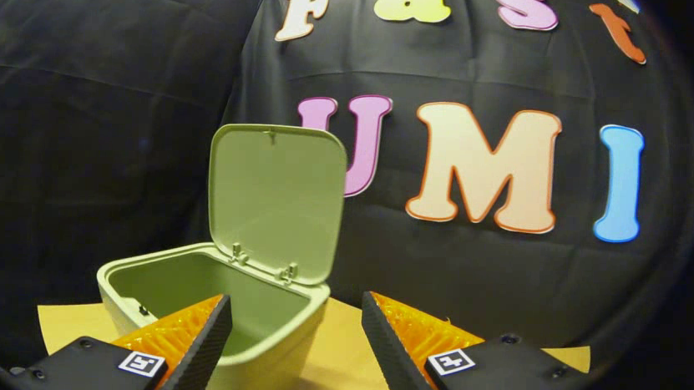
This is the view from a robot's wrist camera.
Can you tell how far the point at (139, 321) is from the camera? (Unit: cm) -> 14.1 cm
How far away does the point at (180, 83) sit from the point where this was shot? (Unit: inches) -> 27.5 in
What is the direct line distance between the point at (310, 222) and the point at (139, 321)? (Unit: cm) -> 20.8 cm
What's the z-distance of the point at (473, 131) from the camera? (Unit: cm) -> 55.8 cm
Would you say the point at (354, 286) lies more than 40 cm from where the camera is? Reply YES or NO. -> YES
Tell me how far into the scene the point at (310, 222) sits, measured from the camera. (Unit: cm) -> 28.5 cm
